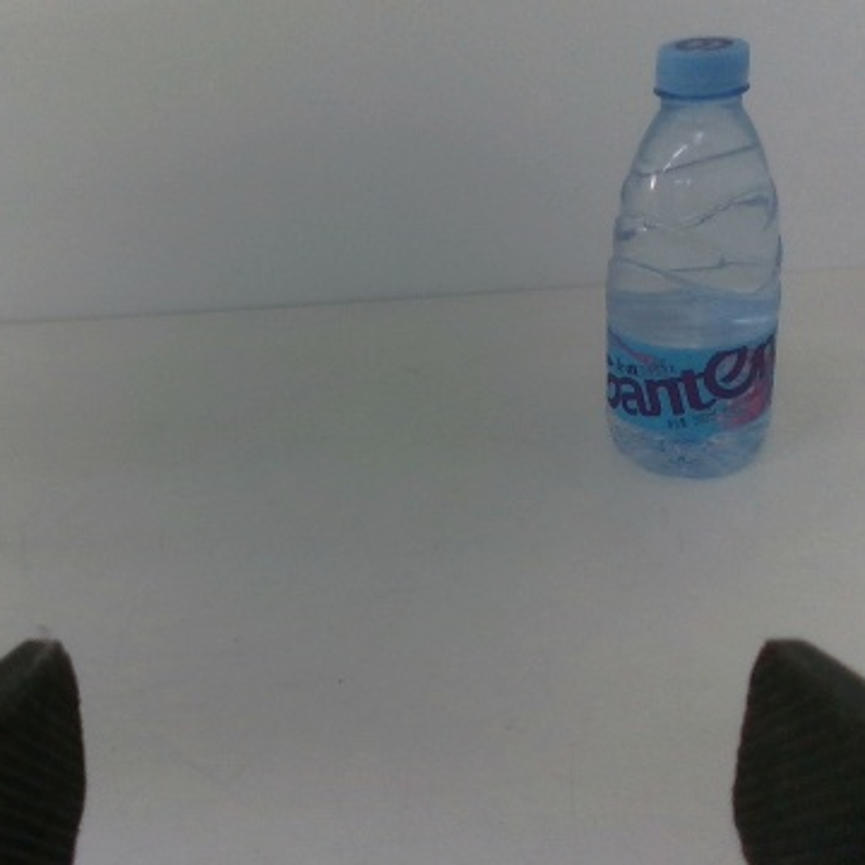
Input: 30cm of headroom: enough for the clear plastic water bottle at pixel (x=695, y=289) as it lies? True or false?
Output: true
